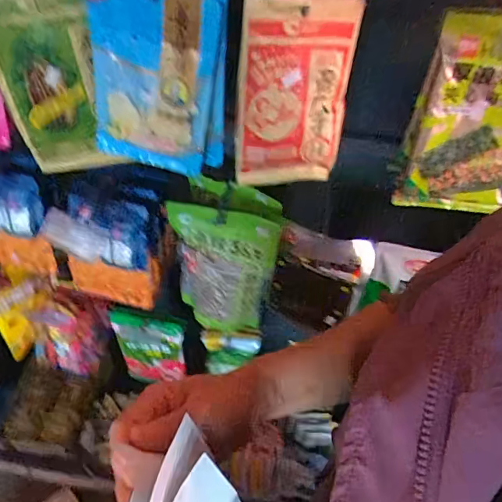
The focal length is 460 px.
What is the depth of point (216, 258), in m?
0.751
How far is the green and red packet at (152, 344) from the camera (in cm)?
97.2
